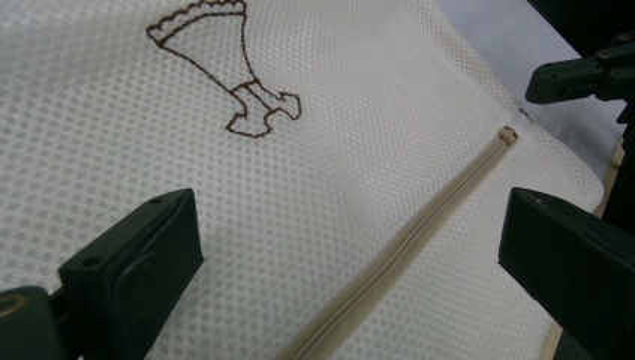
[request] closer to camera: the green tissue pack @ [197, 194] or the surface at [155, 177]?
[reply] Not in view.
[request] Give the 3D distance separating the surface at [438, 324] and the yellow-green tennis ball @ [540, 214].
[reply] Not in this picture.
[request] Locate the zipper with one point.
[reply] [420, 242]
